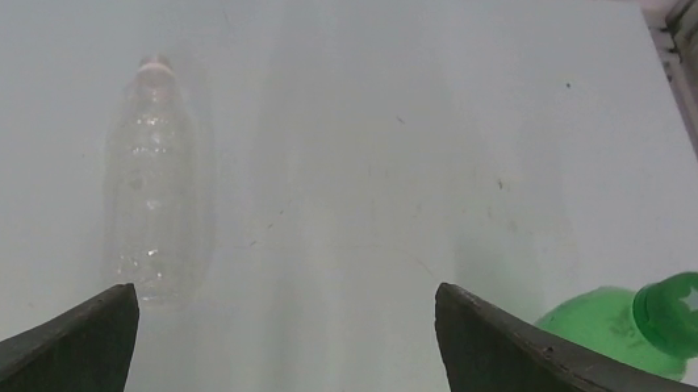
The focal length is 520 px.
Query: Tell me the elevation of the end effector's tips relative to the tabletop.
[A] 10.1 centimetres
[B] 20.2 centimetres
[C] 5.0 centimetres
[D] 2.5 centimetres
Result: [B]
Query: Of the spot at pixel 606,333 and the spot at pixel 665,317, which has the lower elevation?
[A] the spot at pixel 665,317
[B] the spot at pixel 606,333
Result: [B]
